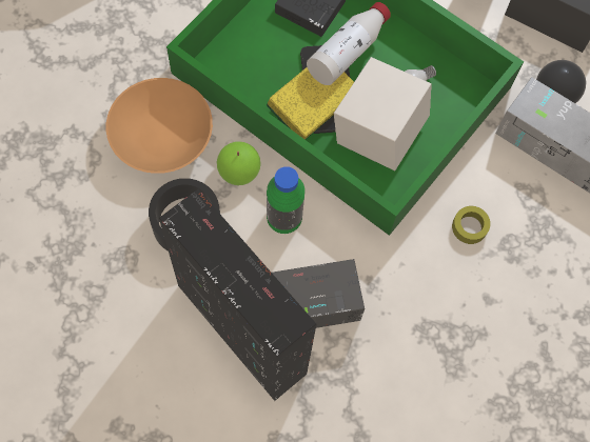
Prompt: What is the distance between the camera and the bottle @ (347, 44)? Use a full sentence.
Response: From the viewpoint of this photo, the bottle @ (347, 44) is 135 centimetres away.

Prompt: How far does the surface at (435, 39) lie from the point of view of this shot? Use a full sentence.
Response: In this image, the depth of the surface at (435, 39) is roughly 144 centimetres.

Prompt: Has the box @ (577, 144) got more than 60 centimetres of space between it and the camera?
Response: Yes.

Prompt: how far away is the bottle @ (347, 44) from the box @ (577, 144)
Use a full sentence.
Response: A straight line from the box @ (577, 144) to the bottle @ (347, 44) would be 34 centimetres long.

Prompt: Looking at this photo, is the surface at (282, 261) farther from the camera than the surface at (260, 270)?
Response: Yes.

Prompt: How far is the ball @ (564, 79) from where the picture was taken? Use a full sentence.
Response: Along the camera's viewing axis, the ball @ (564, 79) is 136 centimetres out.

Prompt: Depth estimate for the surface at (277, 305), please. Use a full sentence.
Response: The distance from the camera to the surface at (277, 305) is 103 centimetres.

